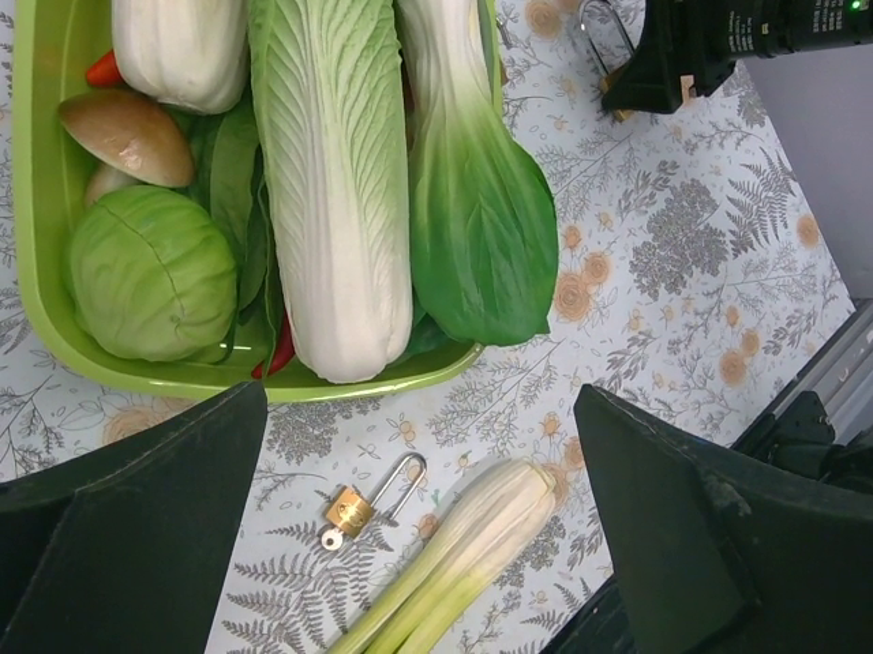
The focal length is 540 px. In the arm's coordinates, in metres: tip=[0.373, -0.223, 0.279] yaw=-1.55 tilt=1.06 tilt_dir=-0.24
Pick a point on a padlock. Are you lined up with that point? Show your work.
Padlock: pixel (349, 514)
Where the gripper would land if it went straight down: (299, 398)
Gap right in the image ≈ 0.052 m
Gap up in the image ≈ -0.082 m
Image right, in the arm's axes = (cos(yaw), sin(yaw)) = (cos(-1.55), sin(-1.55)) = (0.021, -1.000)
Image up, in the arm's axes = (-sin(yaw), cos(yaw)) = (1.000, 0.021)
Move = gap right × image right + gap up × image up = 0.052 × (0.021, -1.000) + (-0.082) × (1.000, 0.021) = (-0.081, -0.054) m
Goal = tip + move = (0.373, -0.223) + (-0.081, -0.054) = (0.292, -0.277) m
Length of the move = √((-0.081)² + (-0.054)²) = 0.097 m
Lined up (within 0.02 m)? 0.097 ≥ 0.02, so no
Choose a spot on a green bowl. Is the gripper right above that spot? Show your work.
Green bowl: pixel (62, 34)
Where the gripper would land if it went straight down: (299, 398)
Gap right in the image ≈ -0.137 m
Gap up in the image ≈ 0.207 m
Image right, in the arm's axes = (cos(yaw), sin(yaw)) = (cos(-1.55), sin(-1.55)) = (0.021, -1.000)
Image up, in the arm's axes = (-sin(yaw), cos(yaw)) = (1.000, 0.021)
Move = gap right × image right + gap up × image up = -0.137 × (0.021, -1.000) + 0.207 × (1.000, 0.021) = (0.204, 0.141) m
Goal = tip + move = (0.373, -0.223) + (0.204, 0.141) = (0.577, -0.082) m
Length of the move = √(0.204² + 0.141²) = 0.248 m
Lined up (within 0.02 m)? 0.248 ≥ 0.02, so no
